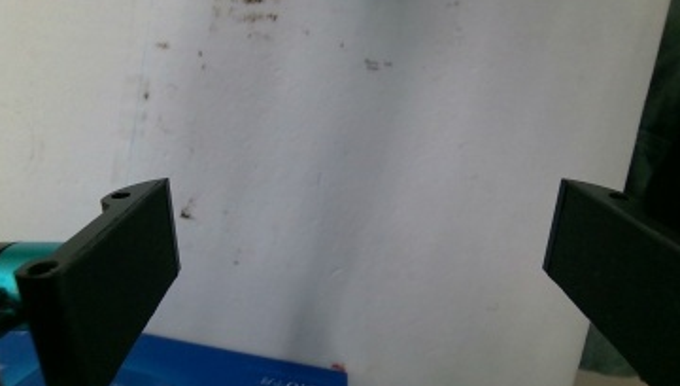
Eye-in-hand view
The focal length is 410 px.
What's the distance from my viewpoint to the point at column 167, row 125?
9.7 in.

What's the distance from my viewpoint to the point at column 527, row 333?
10.2 in.

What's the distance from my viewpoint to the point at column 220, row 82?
9.6 in.

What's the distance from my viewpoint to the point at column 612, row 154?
9.8 in.

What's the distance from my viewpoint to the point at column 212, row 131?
9.7 in.

